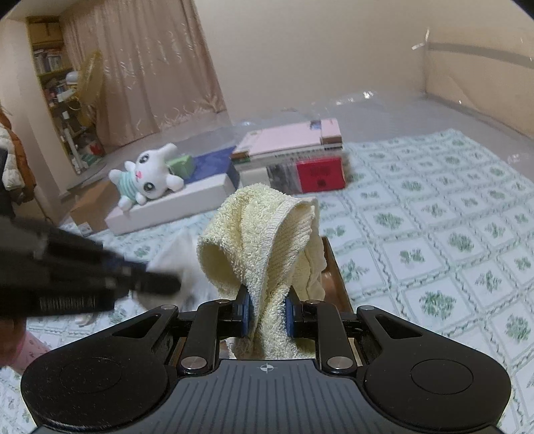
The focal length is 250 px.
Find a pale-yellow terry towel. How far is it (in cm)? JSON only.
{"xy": [263, 230], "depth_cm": 12.1}
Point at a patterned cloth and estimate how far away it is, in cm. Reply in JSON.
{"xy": [450, 233], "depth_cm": 32.7}
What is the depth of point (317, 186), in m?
0.506
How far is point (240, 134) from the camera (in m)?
1.014
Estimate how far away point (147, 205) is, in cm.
54.9
